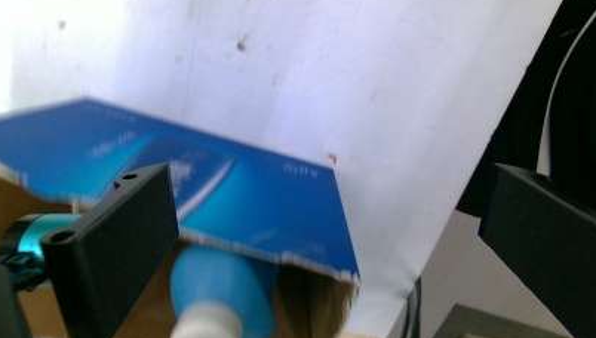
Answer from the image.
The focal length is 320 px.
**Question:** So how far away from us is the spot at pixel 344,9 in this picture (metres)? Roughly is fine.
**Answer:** Roughly 0.27 metres.

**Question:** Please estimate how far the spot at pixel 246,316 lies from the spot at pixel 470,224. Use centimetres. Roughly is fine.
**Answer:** Somewhere around 108 centimetres.

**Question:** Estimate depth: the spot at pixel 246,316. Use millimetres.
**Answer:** I'd say 167 millimetres.

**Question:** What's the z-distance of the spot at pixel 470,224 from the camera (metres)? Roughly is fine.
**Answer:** 1.06 metres from the camera.

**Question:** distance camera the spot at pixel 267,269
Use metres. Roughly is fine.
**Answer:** It's 0.19 metres away.

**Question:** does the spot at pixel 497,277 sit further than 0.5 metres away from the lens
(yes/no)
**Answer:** yes

